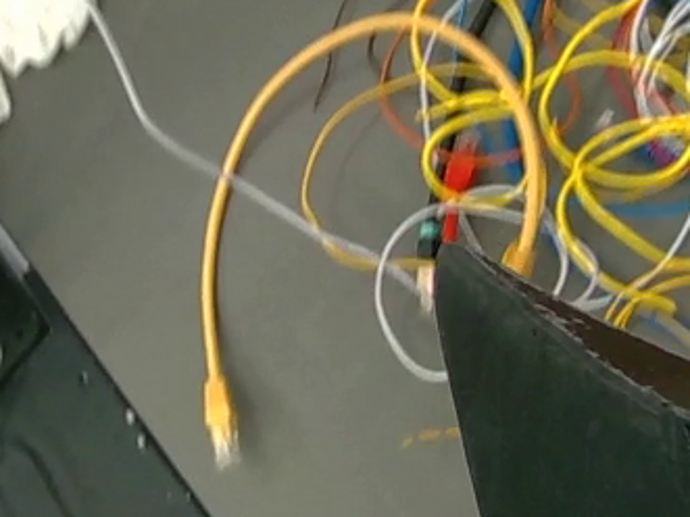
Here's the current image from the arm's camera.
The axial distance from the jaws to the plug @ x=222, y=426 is 71 millimeters.
